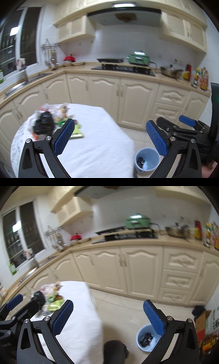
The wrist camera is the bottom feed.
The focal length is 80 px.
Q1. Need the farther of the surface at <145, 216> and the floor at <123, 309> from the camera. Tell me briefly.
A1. The floor at <123, 309> lies farther out.

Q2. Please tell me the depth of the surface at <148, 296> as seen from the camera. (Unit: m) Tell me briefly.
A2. It's about 0.932 m away.

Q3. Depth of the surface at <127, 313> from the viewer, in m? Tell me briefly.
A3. It's roughly 0.962 m from the lens.

